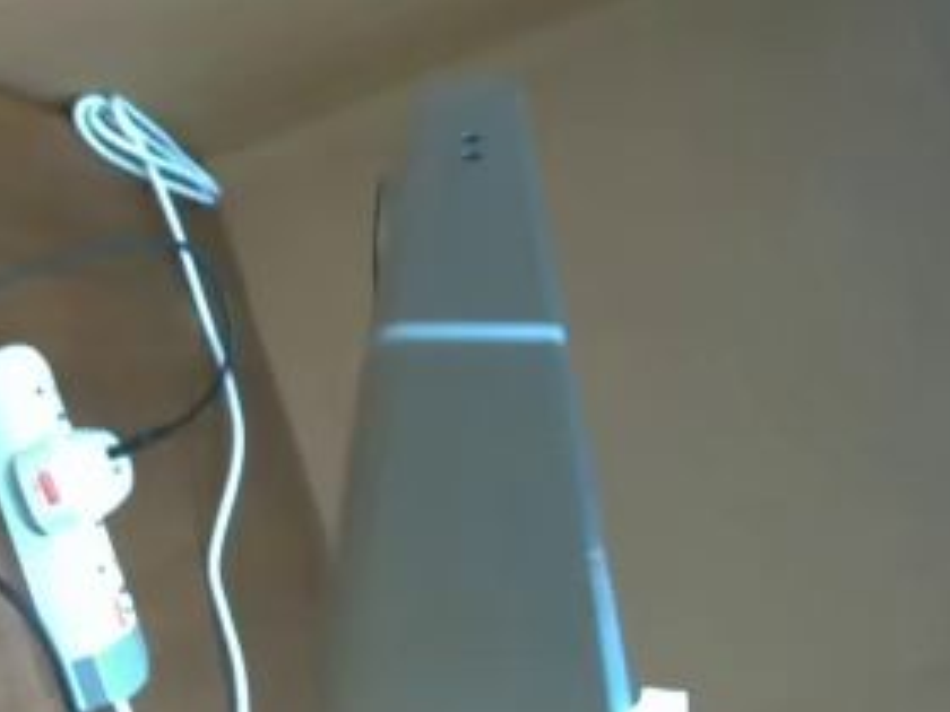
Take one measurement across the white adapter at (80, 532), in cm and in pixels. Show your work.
Real size ~ 20.3 cm
Opposite edges: (14, 346), (137, 691)
Apparent size = sqrt((137 - 14)**2 + (691 - 346)**2) = 366 px
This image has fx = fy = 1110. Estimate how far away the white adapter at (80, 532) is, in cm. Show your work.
Depth = focal length * real size / apparent size = 1110 * 20.3 / 366 = 61.6 cm
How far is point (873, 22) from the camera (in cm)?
87.7
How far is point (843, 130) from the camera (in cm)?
88.5
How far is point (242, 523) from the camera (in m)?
0.85
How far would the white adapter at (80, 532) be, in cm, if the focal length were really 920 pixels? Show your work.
Depth = focal length * real size / apparent size = 920 * 20.3 / 366 = 51.0 cm
